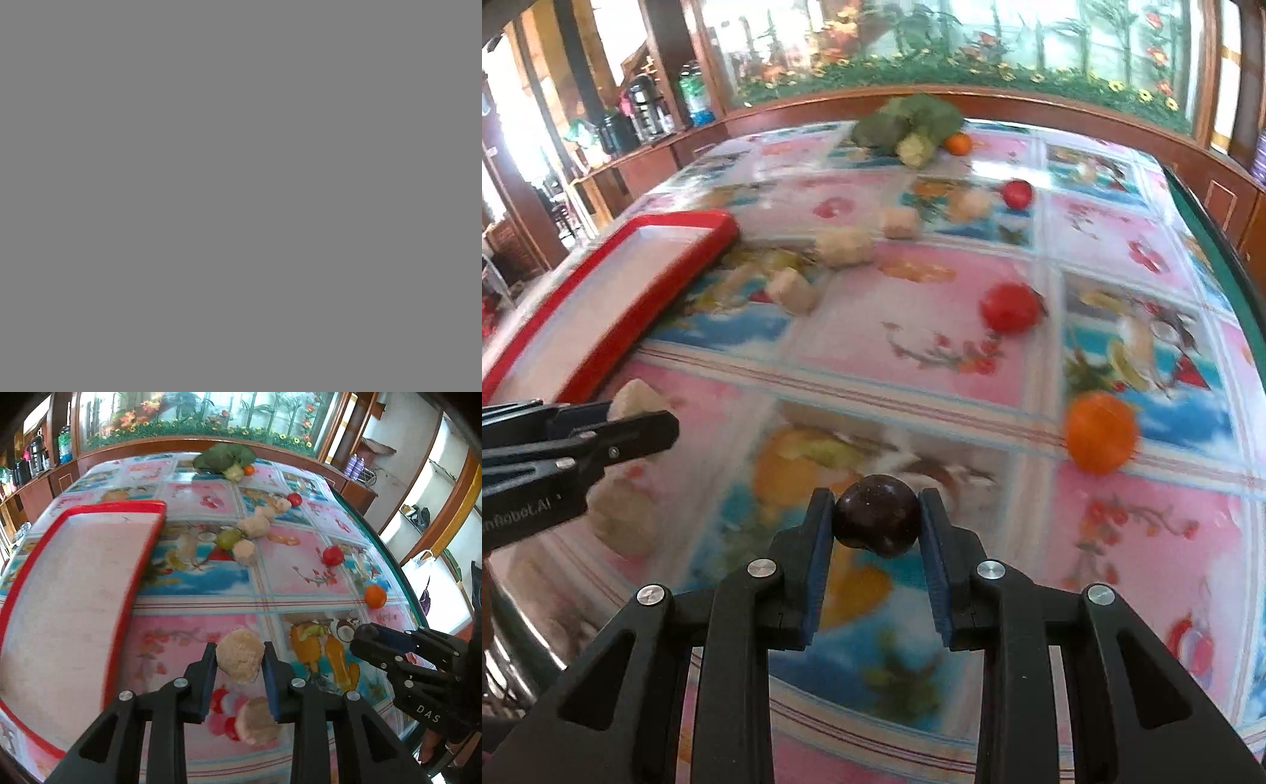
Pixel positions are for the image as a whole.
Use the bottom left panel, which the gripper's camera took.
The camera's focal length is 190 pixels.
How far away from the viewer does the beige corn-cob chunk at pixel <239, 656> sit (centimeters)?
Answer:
About 9.7 centimeters
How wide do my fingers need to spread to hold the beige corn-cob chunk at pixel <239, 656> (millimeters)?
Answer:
About 28 millimeters
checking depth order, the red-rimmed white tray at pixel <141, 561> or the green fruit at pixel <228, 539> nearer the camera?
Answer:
The red-rimmed white tray
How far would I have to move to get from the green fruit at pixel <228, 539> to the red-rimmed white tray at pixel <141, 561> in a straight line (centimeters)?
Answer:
About 9.8 centimeters
